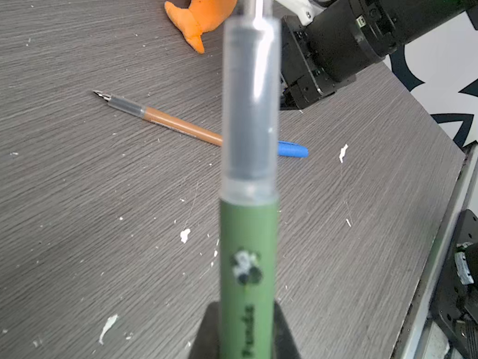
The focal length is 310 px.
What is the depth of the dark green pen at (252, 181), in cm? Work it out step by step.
Physical size ≈ 1.0 cm
Endpoints: (221, 181), (276, 181)
Size in the image = 276 − 221 = 55 px
Distance = focal length × physical size / size in the image = 310 × 1.0 / 55 = 5.6 cm
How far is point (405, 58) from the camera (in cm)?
62.3
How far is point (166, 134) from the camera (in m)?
0.28
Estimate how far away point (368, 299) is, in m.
0.30
